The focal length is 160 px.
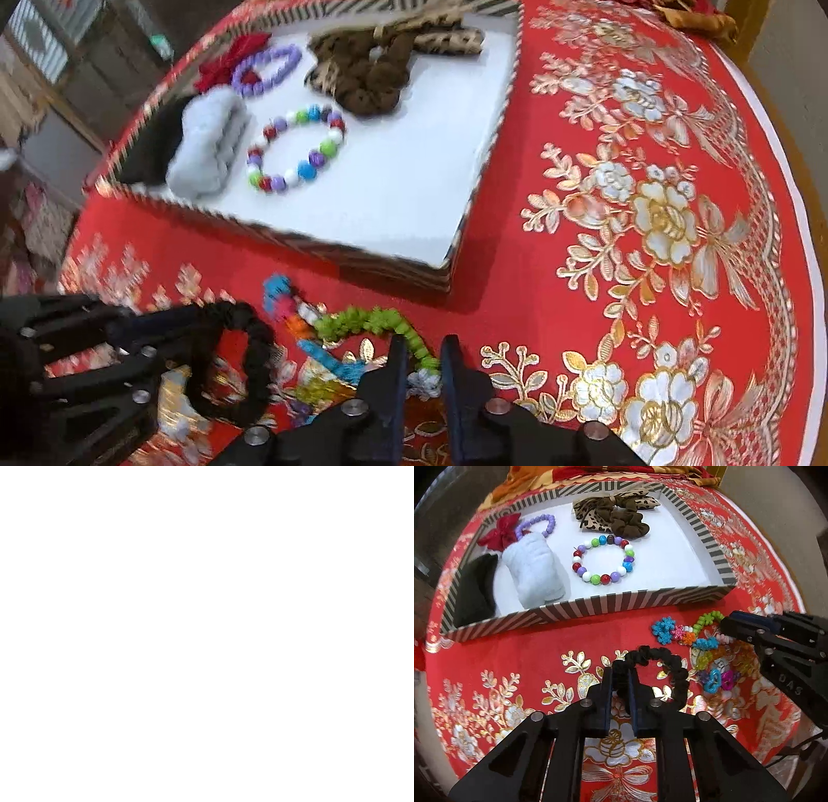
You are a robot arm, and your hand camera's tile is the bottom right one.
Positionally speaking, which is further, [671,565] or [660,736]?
[671,565]

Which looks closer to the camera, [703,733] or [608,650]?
[703,733]

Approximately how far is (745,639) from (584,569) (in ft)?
0.536

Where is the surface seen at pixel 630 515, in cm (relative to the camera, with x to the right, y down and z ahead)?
(1.4, -14.7, 15.6)

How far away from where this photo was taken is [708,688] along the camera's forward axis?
0.125 meters

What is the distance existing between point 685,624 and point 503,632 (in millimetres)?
183

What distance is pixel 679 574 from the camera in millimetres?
157

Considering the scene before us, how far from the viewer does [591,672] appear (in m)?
0.129

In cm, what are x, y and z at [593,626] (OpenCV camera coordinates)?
(-2.3, -0.7, 13.9)

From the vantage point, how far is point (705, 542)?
147 millimetres

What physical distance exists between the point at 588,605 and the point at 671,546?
0.442ft

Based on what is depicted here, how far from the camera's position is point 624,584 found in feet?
0.492

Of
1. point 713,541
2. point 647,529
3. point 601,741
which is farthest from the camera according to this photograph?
point 647,529

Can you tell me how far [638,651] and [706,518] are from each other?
281 mm

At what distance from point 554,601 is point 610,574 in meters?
0.062

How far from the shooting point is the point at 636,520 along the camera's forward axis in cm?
15.4

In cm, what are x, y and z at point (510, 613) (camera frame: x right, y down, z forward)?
(-8.2, -1.6, 10.0)

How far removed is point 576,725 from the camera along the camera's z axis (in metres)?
0.062

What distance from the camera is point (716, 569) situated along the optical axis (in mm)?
141

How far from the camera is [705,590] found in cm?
12.0

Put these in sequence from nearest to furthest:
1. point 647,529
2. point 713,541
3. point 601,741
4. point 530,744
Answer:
point 530,744
point 601,741
point 713,541
point 647,529

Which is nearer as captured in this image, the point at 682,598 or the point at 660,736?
the point at 660,736

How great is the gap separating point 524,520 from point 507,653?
0.225 m
